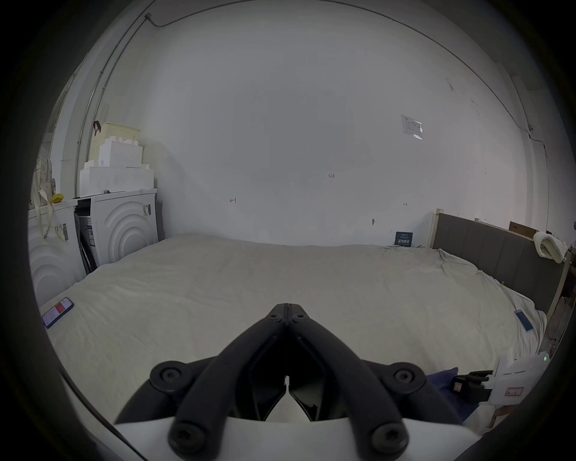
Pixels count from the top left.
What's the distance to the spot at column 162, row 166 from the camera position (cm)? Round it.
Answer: 102 centimeters
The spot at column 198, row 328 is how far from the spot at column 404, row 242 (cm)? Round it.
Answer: 140 centimeters
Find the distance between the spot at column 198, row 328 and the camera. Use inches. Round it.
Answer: 13 inches
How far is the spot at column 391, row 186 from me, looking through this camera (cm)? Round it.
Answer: 105 centimeters
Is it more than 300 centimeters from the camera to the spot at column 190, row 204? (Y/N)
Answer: N
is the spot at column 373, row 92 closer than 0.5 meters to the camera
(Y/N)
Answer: N
